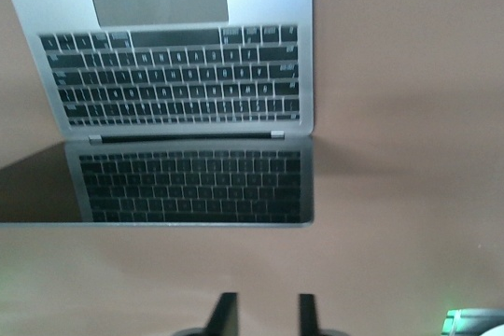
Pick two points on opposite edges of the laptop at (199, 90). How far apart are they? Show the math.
Real size ≈ 30.2 cm
Endpoints: (46, 90), (312, 90)
Apparent size = 312 - 46 = 266 px
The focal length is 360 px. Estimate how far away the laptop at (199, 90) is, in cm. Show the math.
Distance = focal length × real size / apparent size = 360 × 30.2 / 266 = 40.9 cm
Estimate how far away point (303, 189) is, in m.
0.287
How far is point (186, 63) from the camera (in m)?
0.387
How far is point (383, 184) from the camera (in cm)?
45.5
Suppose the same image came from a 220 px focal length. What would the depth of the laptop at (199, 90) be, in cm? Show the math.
Distance = focal length × real size / apparent size = 220 × 30.2 / 266 = 25.0 cm
